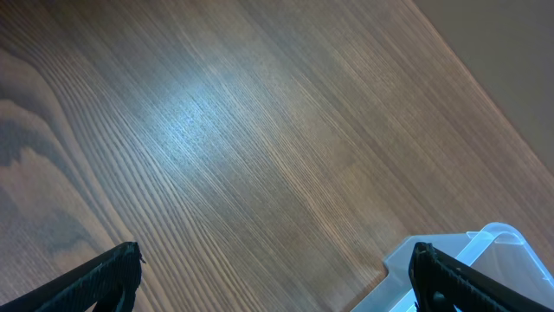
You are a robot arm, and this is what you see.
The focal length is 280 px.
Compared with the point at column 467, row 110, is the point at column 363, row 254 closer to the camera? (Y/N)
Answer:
Y
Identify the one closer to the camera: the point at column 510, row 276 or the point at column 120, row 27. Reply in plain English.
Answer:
the point at column 510, row 276
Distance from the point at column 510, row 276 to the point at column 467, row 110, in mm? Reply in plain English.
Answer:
My estimate is 262 mm.
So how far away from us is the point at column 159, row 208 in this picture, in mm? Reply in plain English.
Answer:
340 mm, roughly.
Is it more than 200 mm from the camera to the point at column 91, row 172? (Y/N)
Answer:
Y
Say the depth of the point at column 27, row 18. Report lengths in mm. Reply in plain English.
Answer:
Maybe 357 mm.
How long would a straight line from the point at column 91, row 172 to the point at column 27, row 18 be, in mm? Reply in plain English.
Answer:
Approximately 220 mm.
